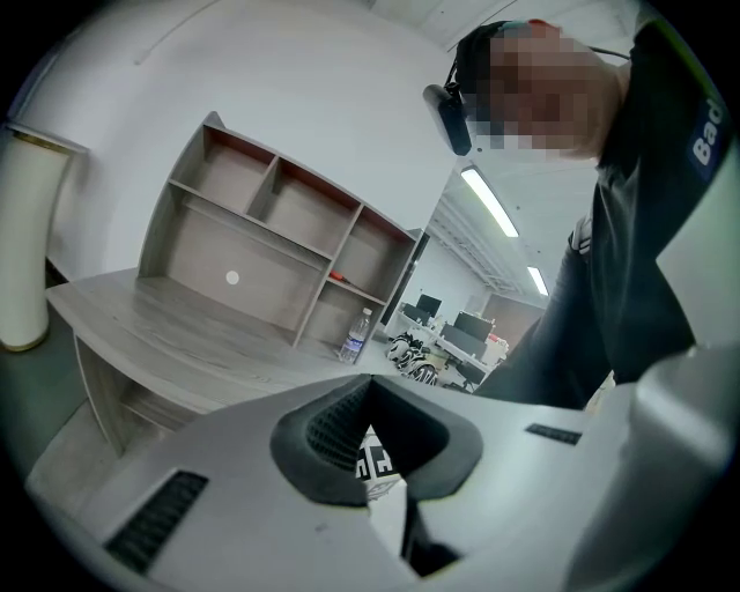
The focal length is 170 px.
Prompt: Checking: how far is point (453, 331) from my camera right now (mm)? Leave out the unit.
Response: 2597

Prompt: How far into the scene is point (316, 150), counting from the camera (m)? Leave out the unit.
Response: 0.529

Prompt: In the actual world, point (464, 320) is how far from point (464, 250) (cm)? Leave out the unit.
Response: 203.8

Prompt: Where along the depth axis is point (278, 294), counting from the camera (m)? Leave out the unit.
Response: 0.617

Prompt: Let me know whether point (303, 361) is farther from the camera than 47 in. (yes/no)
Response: no

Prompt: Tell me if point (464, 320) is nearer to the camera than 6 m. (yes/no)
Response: yes

